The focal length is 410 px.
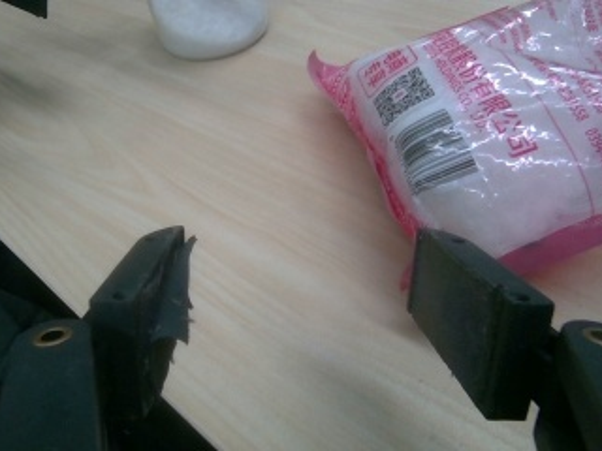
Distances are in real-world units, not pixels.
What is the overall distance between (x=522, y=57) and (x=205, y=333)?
0.501 ft

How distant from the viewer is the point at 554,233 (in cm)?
13.5

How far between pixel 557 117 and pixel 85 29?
34.6 centimetres

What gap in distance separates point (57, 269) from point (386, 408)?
14.9 cm

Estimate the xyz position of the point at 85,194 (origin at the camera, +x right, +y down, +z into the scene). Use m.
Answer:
(-0.113, -0.016, 0.203)

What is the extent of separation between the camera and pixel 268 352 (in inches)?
5.82

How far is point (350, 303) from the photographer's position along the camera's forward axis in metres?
0.158

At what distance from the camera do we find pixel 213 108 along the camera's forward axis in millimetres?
240

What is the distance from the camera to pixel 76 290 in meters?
0.168

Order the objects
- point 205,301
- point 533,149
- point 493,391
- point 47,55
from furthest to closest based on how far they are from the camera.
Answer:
1. point 47,55
2. point 205,301
3. point 533,149
4. point 493,391

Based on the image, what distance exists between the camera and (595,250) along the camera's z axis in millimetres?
167

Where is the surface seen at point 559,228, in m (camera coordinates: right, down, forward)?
(0.079, 0.001, 0.134)

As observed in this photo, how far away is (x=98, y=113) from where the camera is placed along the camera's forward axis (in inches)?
9.73

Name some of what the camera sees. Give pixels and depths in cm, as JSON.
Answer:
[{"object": "bag", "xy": [510, 132], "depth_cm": 13.5}]

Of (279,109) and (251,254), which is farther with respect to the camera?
(279,109)

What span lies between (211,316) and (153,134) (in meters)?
0.125

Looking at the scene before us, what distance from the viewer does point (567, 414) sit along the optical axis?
6.5cm
